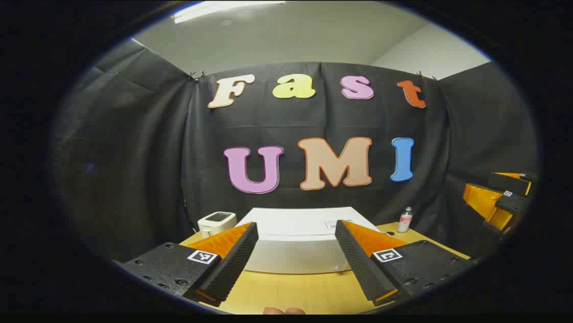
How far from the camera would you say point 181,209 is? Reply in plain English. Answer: Approximately 30.7 inches.
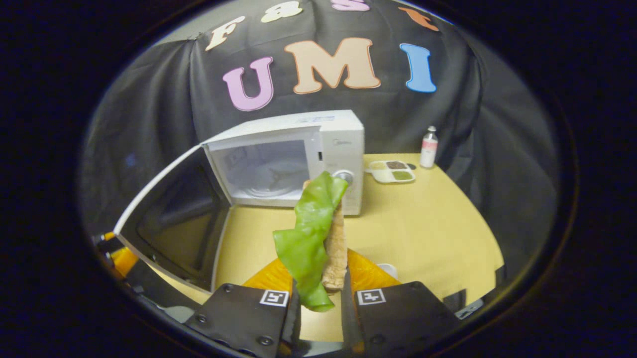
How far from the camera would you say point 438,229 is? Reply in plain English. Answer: Approximately 12.2 inches.
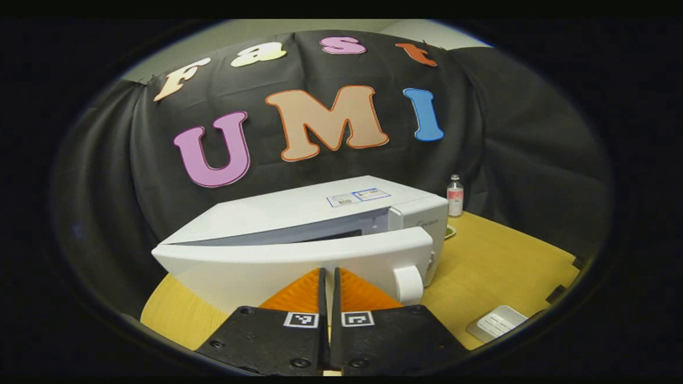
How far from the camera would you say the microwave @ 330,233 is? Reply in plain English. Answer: Approximately 8.3 inches.
